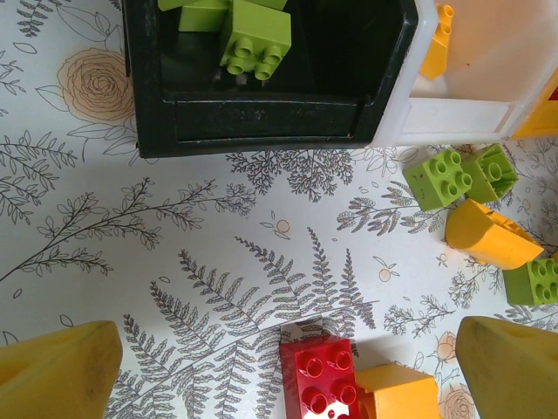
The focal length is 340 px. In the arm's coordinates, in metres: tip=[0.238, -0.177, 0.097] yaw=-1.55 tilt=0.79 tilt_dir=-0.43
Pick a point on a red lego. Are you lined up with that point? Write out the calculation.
Red lego: pixel (318, 368)
Going straight down, the gripper lands at: (219, 317)
Offset right in the image: about 0.044 m
Offset up in the image: about -0.024 m
Image right, in the arm's axes = (cos(yaw), sin(yaw)) = (cos(-1.55), sin(-1.55)) = (0.021, -1.000)
Image up, in the arm's axes = (-sin(yaw), cos(yaw)) = (1.000, 0.021)
Move = offset right * image right + offset up * image up = 0.044 * (0.021, -1.000) + (-0.024) * (1.000, 0.021) = (-0.023, -0.045) m
Goal = tip + move = (0.238, -0.177) + (-0.023, -0.045) = (0.215, -0.222) m
Length of the move = sqrt((-0.023)^2 + (-0.045)^2) = 0.051 m
Lined up (within 0.02 m)? 0.051 >= 0.02, so no
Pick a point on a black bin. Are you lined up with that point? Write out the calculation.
Black bin: pixel (324, 99)
Going straight down, the gripper lands at: (219, 317)
Offset right in the image: about 0.037 m
Offset up in the image: about 0.101 m
Image right, in the arm's axes = (cos(yaw), sin(yaw)) = (cos(-1.55), sin(-1.55)) = (0.021, -1.000)
Image up, in the arm's axes = (-sin(yaw), cos(yaw)) = (1.000, 0.021)
Move = offset right * image right + offset up * image up = 0.037 * (0.021, -1.000) + 0.101 * (1.000, 0.021) = (0.102, -0.035) m
Goal = tip + move = (0.238, -0.177) + (0.102, -0.035) = (0.340, -0.212) m
Length of the move = sqrt(0.102^2 + (-0.035)^2) = 0.108 m
Lined up (within 0.02 m)? 0.108 >= 0.02, so no
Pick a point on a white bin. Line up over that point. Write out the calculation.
White bin: pixel (502, 60)
Going straight down, the gripper lands at: (219, 317)
Offset right in the image: about 0.173 m
Offset up in the image: about 0.161 m
Image right, in the arm's axes = (cos(yaw), sin(yaw)) = (cos(-1.55), sin(-1.55)) = (0.021, -1.000)
Image up, in the arm's axes = (-sin(yaw), cos(yaw)) = (1.000, 0.021)
Move = offset right * image right + offset up * image up = 0.173 * (0.021, -1.000) + 0.161 * (1.000, 0.021) = (0.165, -0.170) m
Goal = tip + move = (0.238, -0.177) + (0.165, -0.170) = (0.403, -0.347) m
Length of the move = sqrt(0.165^2 + (-0.170)^2) = 0.237 m
Lined up before moving (within 0.02 m)? 0.237 >= 0.02, so no
